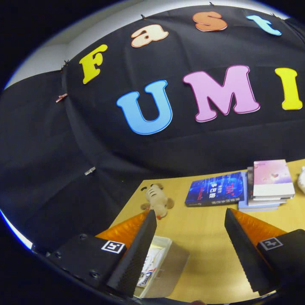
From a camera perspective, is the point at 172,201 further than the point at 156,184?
No

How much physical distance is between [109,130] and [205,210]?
2.795 ft

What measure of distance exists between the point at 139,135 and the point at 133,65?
0.525 meters

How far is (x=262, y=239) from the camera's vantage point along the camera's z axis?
5.7 cm

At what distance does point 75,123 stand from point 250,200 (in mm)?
1332

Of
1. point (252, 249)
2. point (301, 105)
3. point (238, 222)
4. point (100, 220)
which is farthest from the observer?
point (100, 220)

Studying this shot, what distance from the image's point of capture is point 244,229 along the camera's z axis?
0.260 feet

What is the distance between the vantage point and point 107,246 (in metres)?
0.071

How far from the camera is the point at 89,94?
0.932 meters

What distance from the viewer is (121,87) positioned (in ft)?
2.621

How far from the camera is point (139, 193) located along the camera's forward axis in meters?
0.865

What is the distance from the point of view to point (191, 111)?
2.276 feet

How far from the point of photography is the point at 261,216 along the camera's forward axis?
335 mm

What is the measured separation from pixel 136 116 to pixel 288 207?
3.143 ft

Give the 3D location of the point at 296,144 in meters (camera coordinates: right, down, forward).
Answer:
(0.822, -0.066, 0.484)

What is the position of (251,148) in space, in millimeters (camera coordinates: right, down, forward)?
(544, -32, 633)

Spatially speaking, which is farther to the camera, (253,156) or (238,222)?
(253,156)
